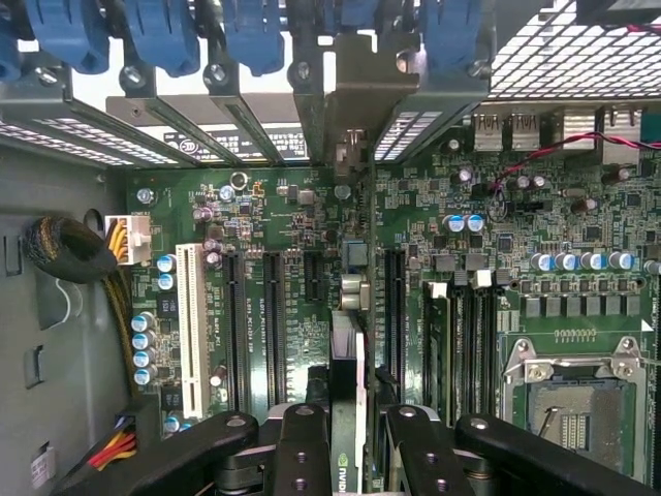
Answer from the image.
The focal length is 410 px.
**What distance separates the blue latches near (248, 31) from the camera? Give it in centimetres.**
About 8.5 cm.

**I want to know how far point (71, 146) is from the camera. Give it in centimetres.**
About 14.4 cm.

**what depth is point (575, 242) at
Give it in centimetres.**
About 20.9 cm.

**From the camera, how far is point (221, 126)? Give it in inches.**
About 5.2 in.

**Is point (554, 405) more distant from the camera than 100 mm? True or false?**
True.

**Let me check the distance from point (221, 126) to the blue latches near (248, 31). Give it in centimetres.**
About 5.1 cm.

